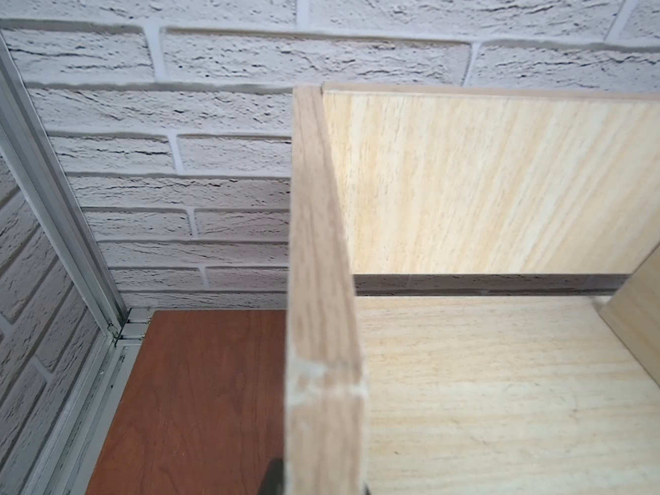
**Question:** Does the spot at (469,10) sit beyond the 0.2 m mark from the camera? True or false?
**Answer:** True

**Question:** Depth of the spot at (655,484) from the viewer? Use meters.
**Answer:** Close to 0.150 m.

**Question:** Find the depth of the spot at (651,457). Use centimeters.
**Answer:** Approximately 15.8 cm.

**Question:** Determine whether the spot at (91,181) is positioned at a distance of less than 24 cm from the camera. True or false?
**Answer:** False

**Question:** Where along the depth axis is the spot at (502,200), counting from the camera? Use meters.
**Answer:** It's about 0.162 m away.

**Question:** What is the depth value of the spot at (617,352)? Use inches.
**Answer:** About 7.9 in from the camera.

